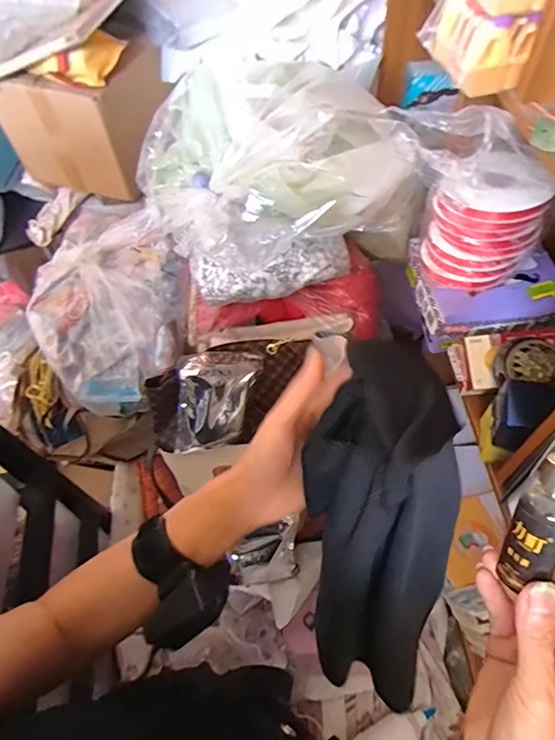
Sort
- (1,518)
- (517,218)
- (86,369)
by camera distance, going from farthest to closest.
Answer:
1. (86,369)
2. (1,518)
3. (517,218)

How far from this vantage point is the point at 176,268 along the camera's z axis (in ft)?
2.754

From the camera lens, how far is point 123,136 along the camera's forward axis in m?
1.033

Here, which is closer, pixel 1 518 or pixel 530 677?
pixel 530 677

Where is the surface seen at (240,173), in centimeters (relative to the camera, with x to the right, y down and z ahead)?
(-5.6, -29.5, 68.5)

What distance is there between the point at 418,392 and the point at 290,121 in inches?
21.02

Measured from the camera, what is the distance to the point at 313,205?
0.643 meters

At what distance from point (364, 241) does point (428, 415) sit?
68.5 centimetres

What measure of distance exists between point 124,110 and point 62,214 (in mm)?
373

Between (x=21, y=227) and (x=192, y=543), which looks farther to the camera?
(x=21, y=227)

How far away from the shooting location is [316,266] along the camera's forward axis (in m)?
0.791

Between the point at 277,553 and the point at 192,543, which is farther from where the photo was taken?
the point at 277,553

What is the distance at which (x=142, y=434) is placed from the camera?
1.000 meters

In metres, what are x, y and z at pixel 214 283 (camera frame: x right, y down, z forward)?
(-0.109, -0.148, 0.783)

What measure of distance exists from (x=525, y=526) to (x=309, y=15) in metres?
0.970

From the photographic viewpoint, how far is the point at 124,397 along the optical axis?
0.835 m

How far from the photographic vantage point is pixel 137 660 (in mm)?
383

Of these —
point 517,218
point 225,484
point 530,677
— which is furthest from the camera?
point 517,218

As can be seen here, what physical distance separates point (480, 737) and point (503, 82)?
0.594m

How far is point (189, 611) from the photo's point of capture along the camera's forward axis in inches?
12.73

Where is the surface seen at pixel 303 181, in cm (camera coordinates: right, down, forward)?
(3.7, -26.2, 63.6)

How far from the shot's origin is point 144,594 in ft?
1.250

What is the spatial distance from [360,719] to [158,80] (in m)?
1.368
